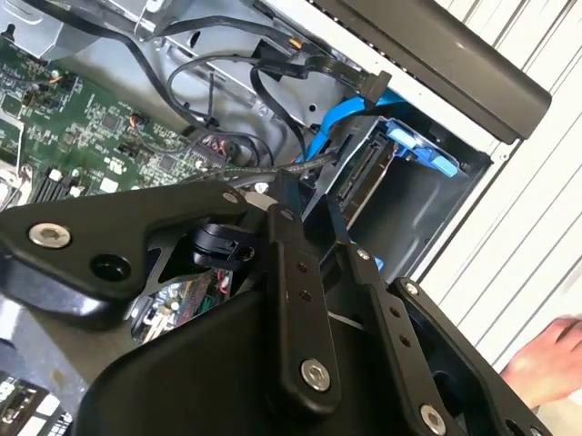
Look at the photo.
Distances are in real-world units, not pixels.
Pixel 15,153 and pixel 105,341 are 33.2 cm apart.
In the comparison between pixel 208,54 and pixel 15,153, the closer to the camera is pixel 208,54.
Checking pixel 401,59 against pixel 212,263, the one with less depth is pixel 212,263.
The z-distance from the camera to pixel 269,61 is 20.8 cm.
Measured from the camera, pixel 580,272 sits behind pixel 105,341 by 35.2 cm.
